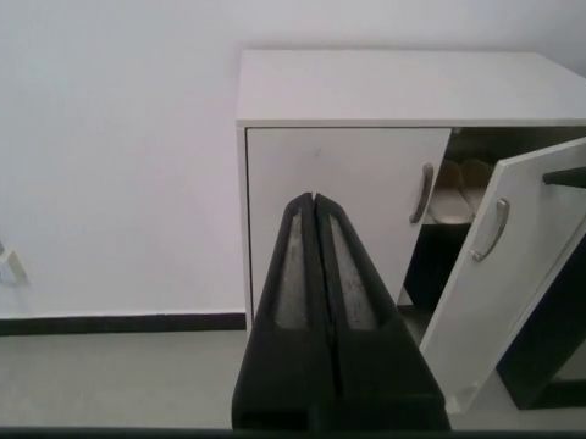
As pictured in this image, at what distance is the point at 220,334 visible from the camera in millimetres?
1143

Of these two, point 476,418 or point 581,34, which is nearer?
point 581,34

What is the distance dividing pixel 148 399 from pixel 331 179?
82.2 centimetres

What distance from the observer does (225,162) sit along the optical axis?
0.83 metres

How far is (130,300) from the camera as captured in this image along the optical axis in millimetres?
1062

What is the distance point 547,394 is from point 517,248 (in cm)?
67.9

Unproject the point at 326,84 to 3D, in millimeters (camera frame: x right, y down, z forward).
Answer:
(45, -185, 554)

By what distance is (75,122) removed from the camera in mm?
741

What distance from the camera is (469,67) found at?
0.65 meters

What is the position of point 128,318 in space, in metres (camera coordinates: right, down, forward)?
(-0.455, 0.276, 1.090)

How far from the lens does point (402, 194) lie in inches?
21.79

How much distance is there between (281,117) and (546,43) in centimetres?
58.5

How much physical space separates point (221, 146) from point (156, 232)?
0.906 feet

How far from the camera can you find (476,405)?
3.448 feet

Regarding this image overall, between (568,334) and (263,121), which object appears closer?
(263,121)

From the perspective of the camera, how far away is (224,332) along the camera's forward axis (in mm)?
1151

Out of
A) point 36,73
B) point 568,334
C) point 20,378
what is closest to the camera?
point 36,73

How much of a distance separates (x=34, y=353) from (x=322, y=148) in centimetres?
104.9

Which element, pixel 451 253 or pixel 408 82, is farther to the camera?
pixel 451 253

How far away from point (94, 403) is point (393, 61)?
1041 millimetres

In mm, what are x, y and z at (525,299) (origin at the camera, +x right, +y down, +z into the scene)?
(416, 143, 723)

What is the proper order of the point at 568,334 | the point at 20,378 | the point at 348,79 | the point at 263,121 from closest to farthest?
the point at 263,121 < the point at 348,79 < the point at 568,334 < the point at 20,378

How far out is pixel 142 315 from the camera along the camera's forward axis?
109.8cm
